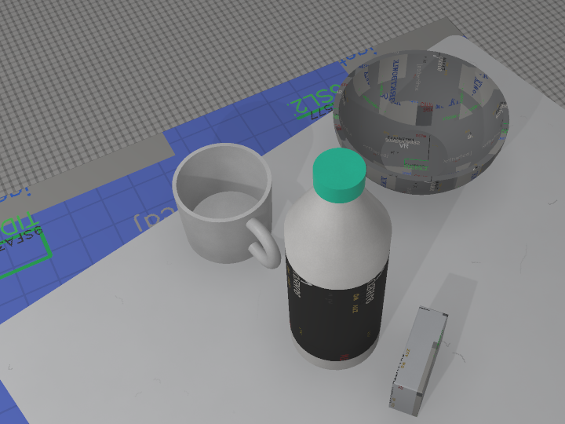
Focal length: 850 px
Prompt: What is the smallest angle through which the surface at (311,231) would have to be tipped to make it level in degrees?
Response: 62 deg

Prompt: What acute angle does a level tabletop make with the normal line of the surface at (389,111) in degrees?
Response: 49 deg

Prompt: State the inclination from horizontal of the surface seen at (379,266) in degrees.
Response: 90 deg

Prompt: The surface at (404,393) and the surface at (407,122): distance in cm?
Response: 26.5 cm

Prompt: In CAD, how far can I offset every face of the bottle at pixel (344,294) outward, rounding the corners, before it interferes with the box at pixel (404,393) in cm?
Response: 2.3 cm

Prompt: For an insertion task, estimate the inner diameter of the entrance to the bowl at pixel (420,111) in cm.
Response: 13.1 cm

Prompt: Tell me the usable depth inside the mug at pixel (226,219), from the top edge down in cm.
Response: 5.6 cm

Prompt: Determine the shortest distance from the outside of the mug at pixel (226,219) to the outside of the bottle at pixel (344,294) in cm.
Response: 2.2 cm

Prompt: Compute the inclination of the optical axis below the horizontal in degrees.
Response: 55 deg

